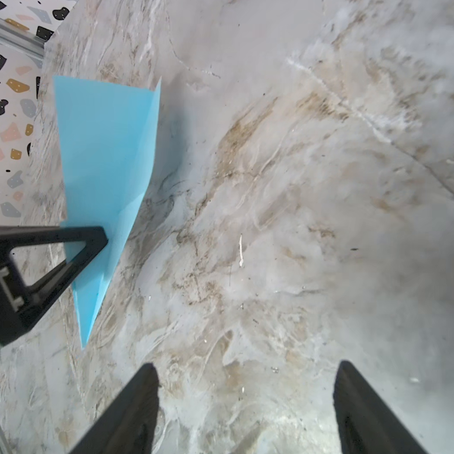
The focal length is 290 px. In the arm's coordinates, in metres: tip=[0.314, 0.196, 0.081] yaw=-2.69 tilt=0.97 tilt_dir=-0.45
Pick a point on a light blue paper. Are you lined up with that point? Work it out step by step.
Light blue paper: pixel (106, 113)
Spot straight below the gripper: (334, 346)
Offset right in the picture ≈ -0.141 m
Offset up in the picture ≈ 0.146 m
Picture right, in the arm's axes = (cos(yaw), sin(yaw)) = (cos(-2.69), sin(-2.69)) = (-0.900, -0.436)
Picture up, in the arm's axes = (-sin(yaw), cos(yaw)) = (0.436, -0.900)
Move = offset right · picture right + offset up · picture up = -0.141 · (-0.900, -0.436) + 0.146 · (0.436, -0.900) = (0.191, -0.070) m
New position = tip + move = (0.314, 0.196) + (0.191, -0.070) = (0.505, 0.126) m
Distance to move = √(0.191² + (-0.070)²) = 0.203 m
Lined up (within 0.02 m)? 0.203 ≥ 0.02, so no
